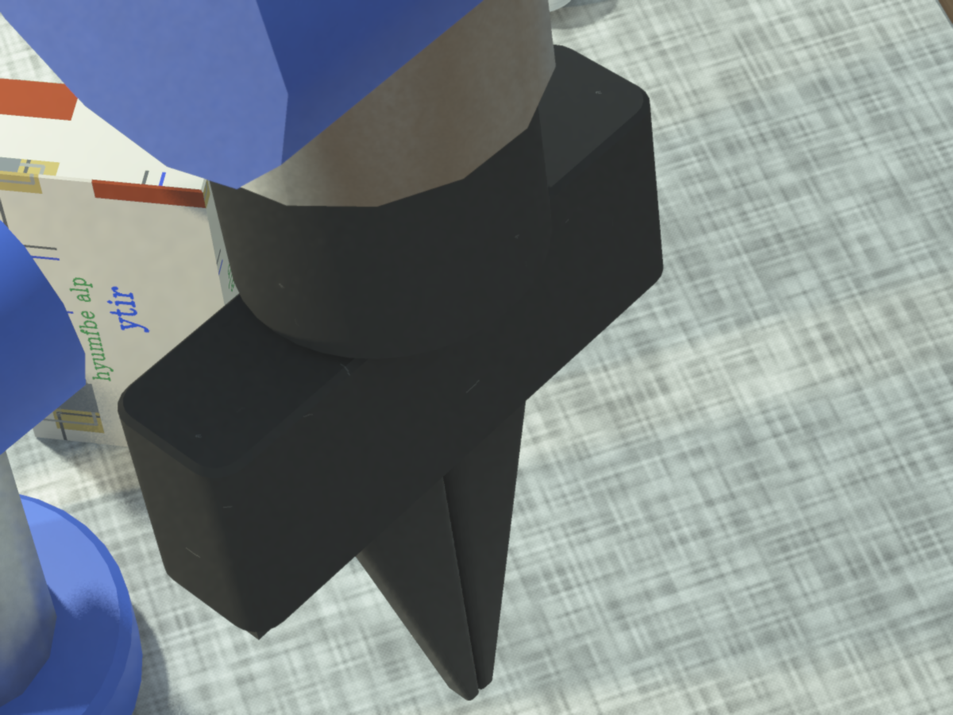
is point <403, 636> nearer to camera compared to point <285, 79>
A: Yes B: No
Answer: B
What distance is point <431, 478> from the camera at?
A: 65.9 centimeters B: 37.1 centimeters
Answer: A
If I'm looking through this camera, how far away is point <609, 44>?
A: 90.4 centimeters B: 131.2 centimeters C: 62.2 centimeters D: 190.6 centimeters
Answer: B
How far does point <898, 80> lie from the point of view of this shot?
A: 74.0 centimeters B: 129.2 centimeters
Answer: B
